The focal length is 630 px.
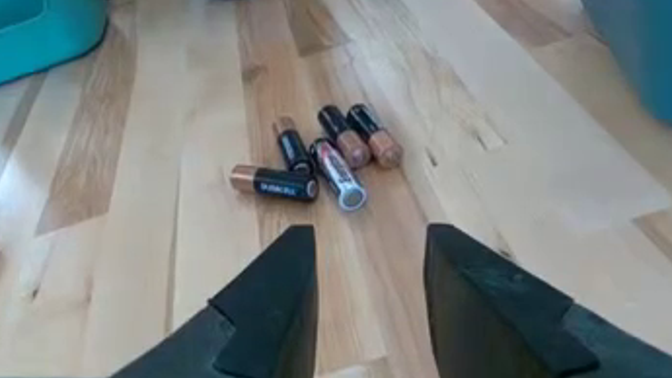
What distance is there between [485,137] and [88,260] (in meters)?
0.22

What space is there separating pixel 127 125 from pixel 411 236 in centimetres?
24.4

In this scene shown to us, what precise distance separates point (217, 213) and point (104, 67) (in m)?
0.27

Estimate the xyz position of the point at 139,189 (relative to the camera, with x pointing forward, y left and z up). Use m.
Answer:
(0.373, 0.118, 0.000)

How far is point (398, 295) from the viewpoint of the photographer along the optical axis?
0.27 metres

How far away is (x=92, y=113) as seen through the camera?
467 millimetres

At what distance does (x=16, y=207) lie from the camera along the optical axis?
39.2 centimetres

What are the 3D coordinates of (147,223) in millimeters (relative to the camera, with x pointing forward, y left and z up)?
(346, 105, -19)

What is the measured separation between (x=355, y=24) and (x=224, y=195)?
0.19 metres

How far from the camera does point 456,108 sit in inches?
13.99

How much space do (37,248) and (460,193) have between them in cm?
23.5

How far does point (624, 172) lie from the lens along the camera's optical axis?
0.938 feet

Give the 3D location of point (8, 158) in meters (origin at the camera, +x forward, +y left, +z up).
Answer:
(0.445, 0.238, 0.022)

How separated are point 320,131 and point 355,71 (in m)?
0.07

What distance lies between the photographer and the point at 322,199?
0.32 meters

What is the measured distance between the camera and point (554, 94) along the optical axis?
13.46 inches

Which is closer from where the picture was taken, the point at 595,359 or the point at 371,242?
the point at 595,359

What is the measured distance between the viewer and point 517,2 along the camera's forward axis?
0.43 meters

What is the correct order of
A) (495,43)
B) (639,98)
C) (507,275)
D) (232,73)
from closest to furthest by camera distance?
(507,275), (639,98), (495,43), (232,73)

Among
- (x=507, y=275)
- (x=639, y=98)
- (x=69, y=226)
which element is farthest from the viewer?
(x=69, y=226)

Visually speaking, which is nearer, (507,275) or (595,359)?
(595,359)

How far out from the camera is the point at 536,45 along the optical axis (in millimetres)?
384

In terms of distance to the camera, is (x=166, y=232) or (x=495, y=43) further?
(x=495, y=43)
